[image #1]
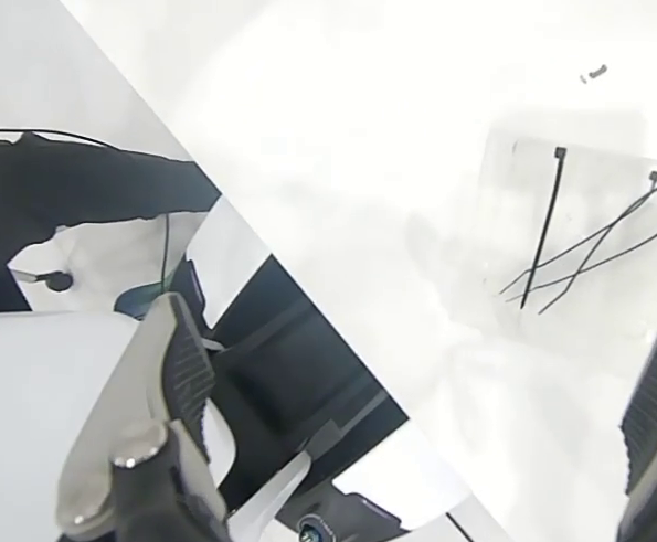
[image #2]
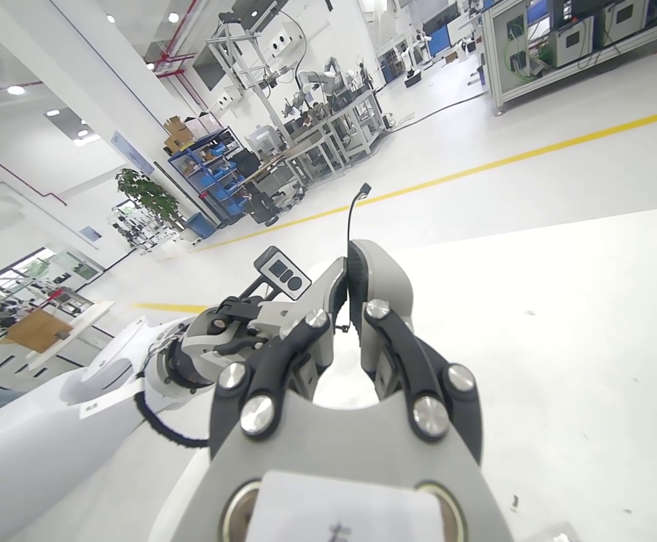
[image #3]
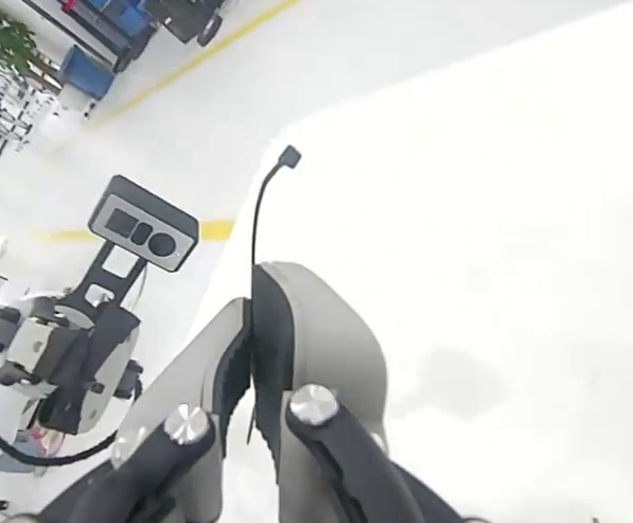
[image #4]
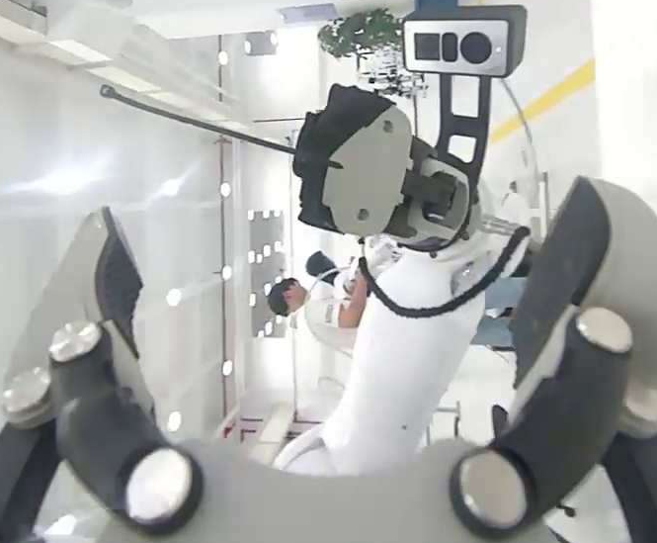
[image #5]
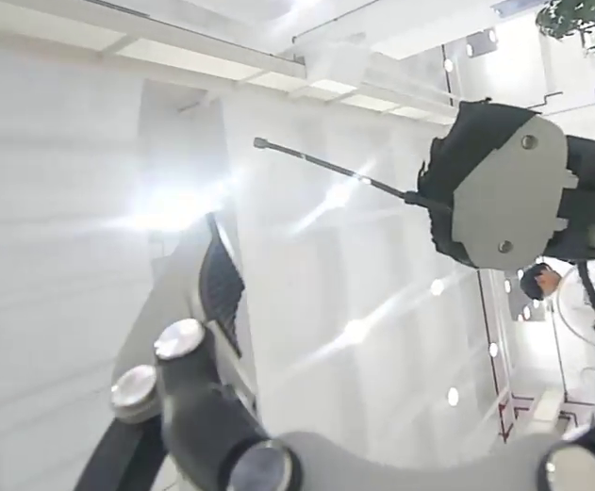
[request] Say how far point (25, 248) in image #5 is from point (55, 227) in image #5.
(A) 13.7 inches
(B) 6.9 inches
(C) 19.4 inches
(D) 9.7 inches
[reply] (D)
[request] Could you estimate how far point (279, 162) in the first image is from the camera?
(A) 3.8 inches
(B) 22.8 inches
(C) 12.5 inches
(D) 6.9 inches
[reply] (C)
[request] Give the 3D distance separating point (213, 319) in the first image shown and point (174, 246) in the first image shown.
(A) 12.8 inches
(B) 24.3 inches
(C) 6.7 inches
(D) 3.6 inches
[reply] (B)
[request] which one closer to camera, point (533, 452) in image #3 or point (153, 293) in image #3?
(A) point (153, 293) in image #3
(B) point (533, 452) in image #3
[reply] (B)
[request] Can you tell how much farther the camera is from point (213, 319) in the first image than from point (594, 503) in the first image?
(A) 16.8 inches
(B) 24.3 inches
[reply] (B)
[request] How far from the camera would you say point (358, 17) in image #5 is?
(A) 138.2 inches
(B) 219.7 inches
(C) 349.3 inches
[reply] (B)
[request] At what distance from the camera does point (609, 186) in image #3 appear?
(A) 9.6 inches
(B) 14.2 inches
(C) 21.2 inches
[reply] (B)
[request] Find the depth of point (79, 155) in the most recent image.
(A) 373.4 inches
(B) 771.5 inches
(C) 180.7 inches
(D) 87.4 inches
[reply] (C)
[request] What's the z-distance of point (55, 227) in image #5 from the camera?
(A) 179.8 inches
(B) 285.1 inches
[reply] (A)
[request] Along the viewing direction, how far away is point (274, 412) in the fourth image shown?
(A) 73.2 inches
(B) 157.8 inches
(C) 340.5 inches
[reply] (C)
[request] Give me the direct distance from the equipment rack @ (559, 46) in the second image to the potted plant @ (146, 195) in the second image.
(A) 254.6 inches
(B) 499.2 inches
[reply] (A)
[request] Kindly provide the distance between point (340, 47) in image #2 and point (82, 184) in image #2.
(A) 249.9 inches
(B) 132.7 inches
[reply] (A)
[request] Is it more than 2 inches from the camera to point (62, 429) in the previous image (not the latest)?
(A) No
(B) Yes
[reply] (B)
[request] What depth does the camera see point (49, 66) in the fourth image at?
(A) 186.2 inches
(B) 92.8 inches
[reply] (A)
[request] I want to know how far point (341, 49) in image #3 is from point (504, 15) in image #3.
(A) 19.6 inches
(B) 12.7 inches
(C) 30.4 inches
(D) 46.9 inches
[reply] (C)
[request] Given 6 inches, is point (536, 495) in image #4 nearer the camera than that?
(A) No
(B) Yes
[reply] (B)
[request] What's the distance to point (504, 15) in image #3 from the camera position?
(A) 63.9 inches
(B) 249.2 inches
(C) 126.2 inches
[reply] (A)
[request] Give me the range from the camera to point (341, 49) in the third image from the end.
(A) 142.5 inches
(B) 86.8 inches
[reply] (B)
